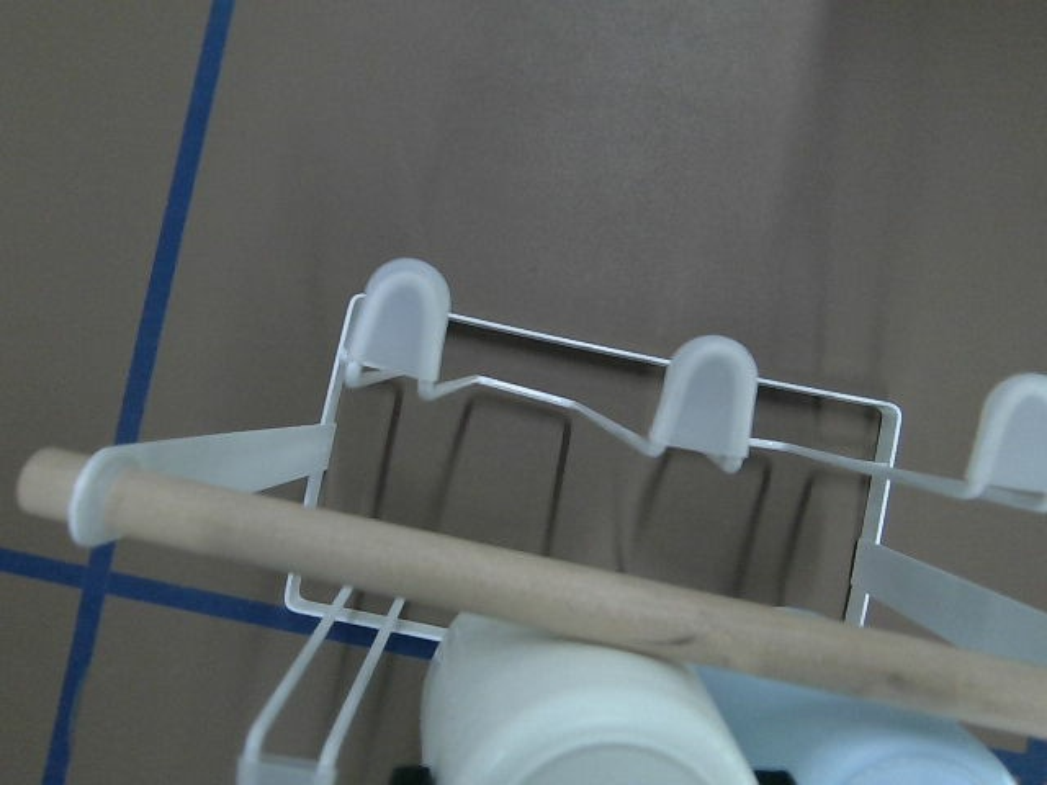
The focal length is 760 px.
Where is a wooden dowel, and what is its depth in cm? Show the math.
Position in the image: (573, 601)
Edge pixels: (572, 637), (587, 569)
Apparent size = √((587 - 572)² + (637 - 569)²) = 70 px
True size ≈ 1.3 cm
Distance = focal length · true size / apparent size = 760 · 1.3 / 70 = 14.1 cm
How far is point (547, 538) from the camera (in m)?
0.316
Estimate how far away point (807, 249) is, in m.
0.319
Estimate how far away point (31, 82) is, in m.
0.326
